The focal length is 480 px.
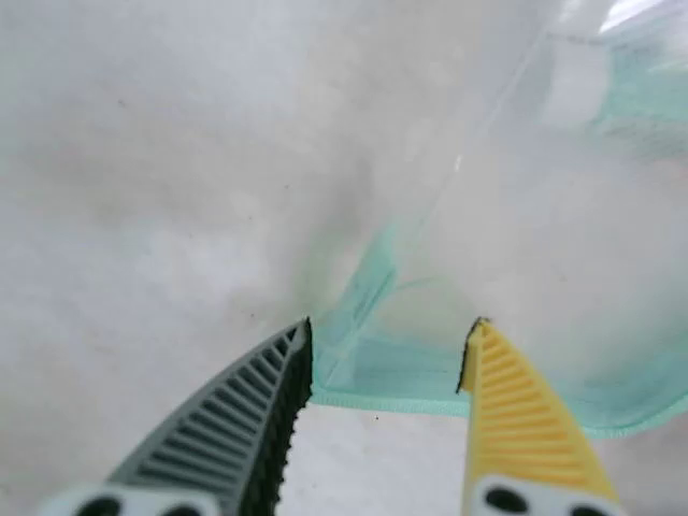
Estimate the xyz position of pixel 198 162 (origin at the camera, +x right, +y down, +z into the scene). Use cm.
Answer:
(-4.1, -2.5, 13.7)

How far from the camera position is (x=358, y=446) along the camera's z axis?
200 mm

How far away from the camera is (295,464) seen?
0.680 feet

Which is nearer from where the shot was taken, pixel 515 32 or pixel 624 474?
pixel 515 32

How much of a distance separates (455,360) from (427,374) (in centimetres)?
1.1

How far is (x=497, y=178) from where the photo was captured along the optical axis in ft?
0.45

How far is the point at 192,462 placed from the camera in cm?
8.2

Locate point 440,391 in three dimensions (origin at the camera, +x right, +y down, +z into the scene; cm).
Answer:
(3.4, 4.9, 17.0)

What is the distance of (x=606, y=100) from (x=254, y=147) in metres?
0.09

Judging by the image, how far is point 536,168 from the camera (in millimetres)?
135

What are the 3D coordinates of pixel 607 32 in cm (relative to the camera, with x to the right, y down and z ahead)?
(6.4, -5.3, 11.6)

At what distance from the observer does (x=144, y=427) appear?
0.642 ft

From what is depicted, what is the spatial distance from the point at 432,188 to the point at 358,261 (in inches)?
1.29

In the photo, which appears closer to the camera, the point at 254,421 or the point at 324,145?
the point at 254,421

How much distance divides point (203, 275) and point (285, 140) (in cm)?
5.4

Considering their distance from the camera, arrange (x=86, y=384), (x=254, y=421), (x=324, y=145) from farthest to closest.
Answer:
(x=86, y=384) → (x=324, y=145) → (x=254, y=421)

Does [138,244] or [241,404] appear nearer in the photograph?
[241,404]

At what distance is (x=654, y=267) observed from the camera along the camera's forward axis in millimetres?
152

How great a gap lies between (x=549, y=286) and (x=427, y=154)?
6.1cm

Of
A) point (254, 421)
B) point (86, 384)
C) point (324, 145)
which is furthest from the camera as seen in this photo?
point (86, 384)

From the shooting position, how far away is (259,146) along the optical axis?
0.13 meters

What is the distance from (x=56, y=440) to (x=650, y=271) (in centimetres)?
23.2

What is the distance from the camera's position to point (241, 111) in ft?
0.42
